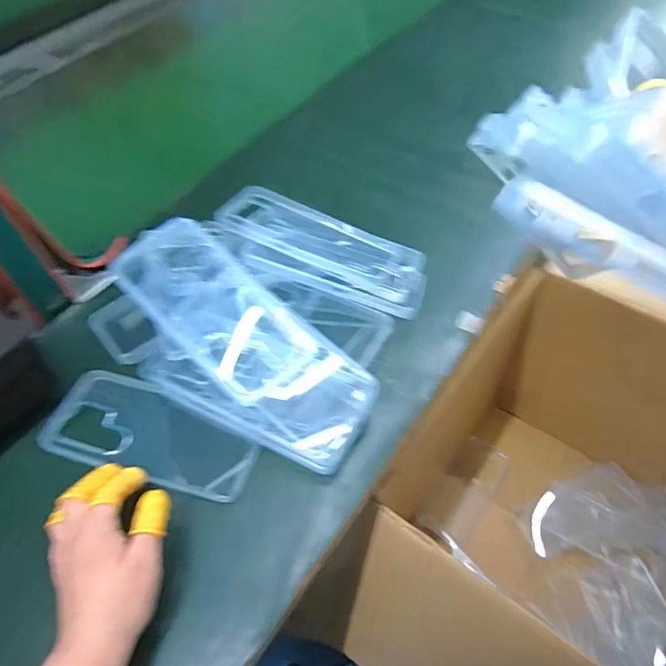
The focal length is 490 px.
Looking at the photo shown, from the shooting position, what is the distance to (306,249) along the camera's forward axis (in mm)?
509

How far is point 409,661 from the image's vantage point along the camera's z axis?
43.6 cm

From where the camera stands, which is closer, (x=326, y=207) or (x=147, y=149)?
(x=326, y=207)

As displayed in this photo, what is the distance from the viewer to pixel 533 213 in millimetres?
175

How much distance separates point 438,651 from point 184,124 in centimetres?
121.5

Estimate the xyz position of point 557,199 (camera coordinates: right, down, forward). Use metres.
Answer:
(0.077, -0.044, 0.172)

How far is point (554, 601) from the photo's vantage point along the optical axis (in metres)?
0.625

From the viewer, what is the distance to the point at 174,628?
1.084 ft

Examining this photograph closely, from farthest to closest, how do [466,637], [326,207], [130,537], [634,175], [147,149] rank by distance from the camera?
[147,149] > [326,207] > [466,637] > [130,537] > [634,175]

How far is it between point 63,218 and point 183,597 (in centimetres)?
92.8

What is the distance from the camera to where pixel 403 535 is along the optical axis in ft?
1.356

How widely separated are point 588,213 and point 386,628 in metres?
0.432

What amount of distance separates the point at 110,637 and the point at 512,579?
0.571 meters

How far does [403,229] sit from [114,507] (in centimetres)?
45.1

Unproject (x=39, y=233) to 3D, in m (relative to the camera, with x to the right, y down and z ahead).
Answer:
(-0.264, -0.085, 0.474)

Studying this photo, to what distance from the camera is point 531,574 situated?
0.653 m

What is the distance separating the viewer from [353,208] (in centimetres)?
63.6

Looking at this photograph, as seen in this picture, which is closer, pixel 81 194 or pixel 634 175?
pixel 634 175

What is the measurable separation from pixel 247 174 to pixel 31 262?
272mm

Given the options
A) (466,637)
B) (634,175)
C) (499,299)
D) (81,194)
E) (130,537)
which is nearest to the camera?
(634,175)

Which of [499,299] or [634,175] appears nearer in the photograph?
[634,175]

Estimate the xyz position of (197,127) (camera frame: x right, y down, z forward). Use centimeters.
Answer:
(-32.1, -48.1, 127.4)

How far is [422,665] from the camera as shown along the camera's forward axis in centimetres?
42.8
